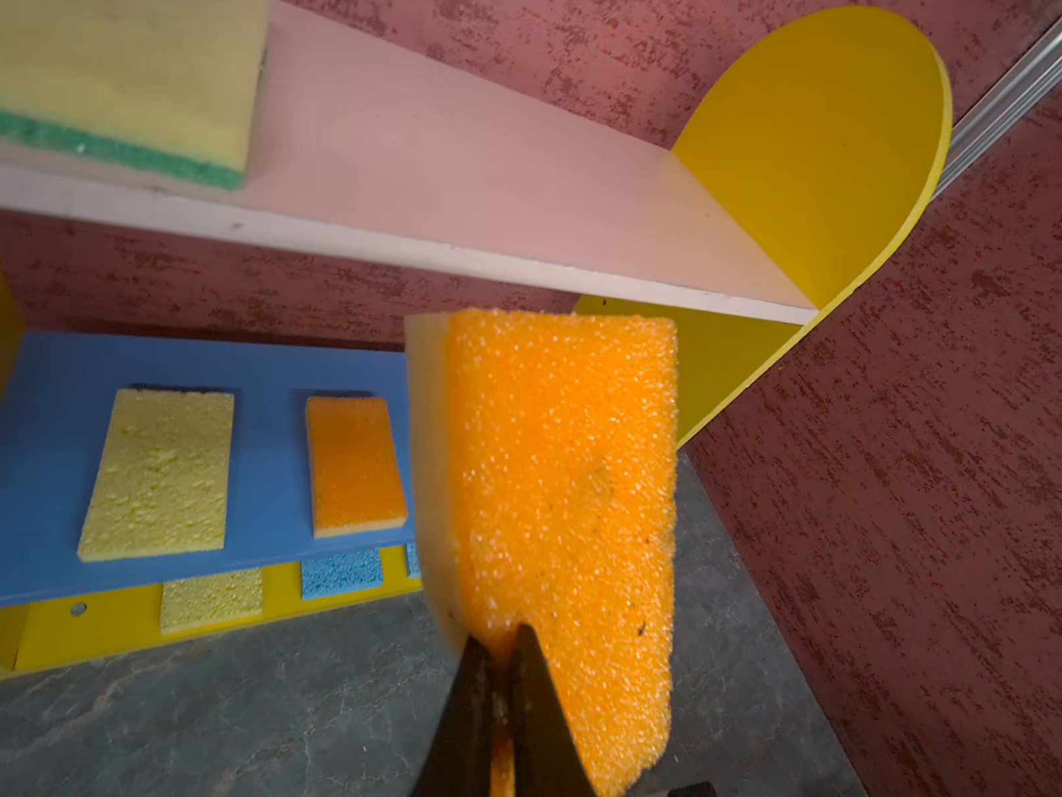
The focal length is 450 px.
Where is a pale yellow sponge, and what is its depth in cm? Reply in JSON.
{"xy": [159, 496], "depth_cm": 30.4}
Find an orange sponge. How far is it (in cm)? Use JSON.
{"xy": [539, 396], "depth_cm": 8.7}
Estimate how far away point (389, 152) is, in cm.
19.6
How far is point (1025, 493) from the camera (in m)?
0.505
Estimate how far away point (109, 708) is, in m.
0.349
